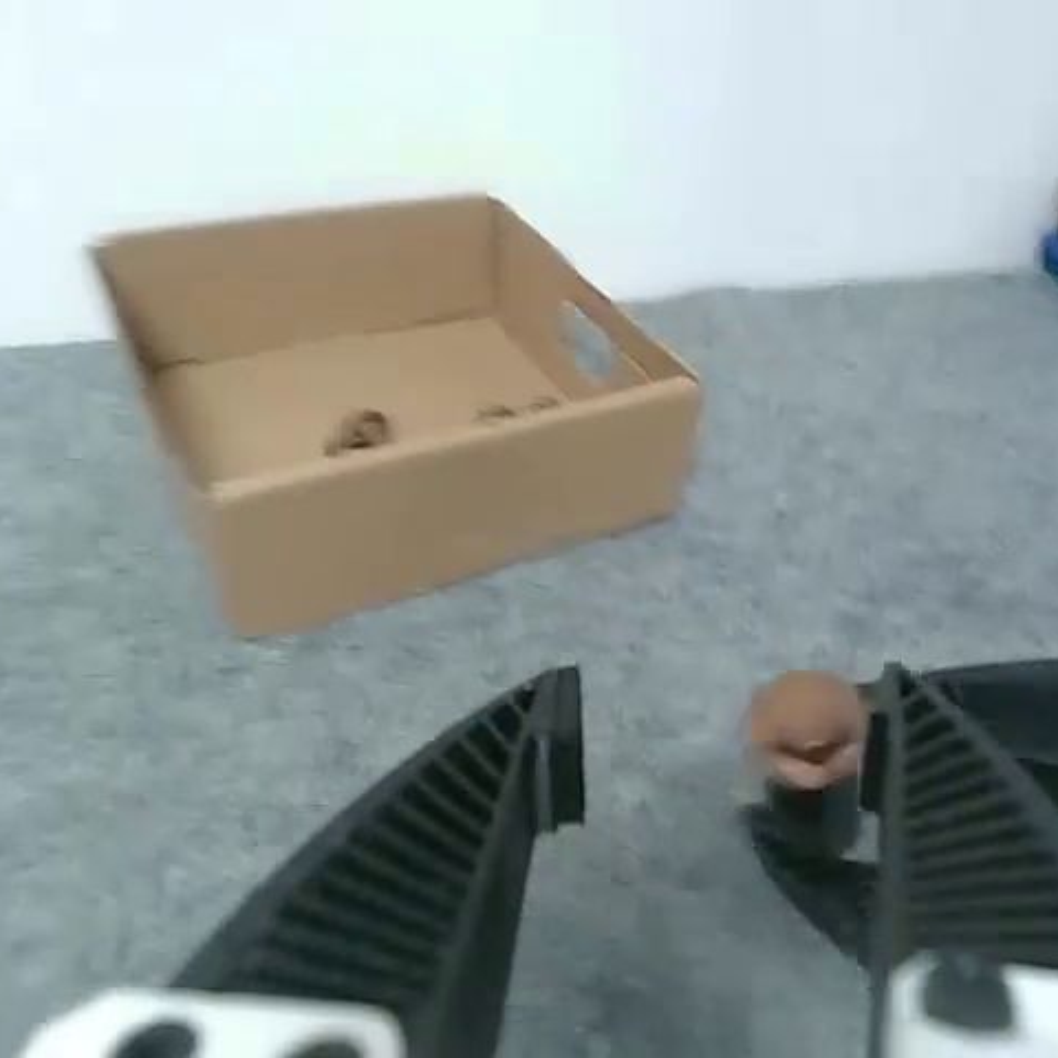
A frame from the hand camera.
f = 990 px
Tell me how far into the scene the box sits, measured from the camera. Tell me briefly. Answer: Estimated at 0.521 m.
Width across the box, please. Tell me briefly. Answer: Around 0.201 m across.
